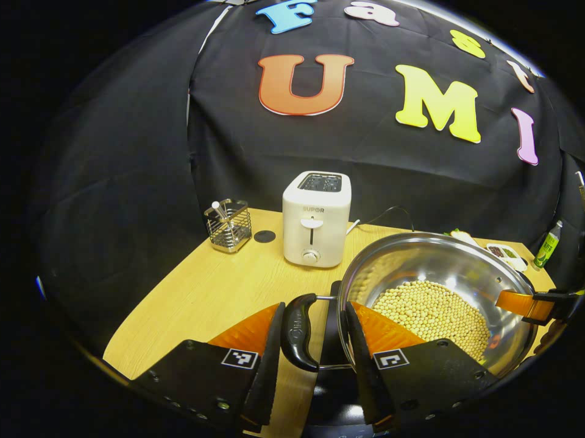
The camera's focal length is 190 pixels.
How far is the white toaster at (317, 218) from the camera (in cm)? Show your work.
True size ≈ 11.7 cm
Edge pixels: (282, 215), (347, 222)
Apparent size = √((347 - 282)² + (222 - 215)²) = 65 px
Distance from the camera = focal length · true size / apparent size = 190 · 11.7 / 65 = 34.2 cm
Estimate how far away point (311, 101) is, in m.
0.565
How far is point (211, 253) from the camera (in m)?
0.388
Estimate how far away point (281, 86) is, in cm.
53.4
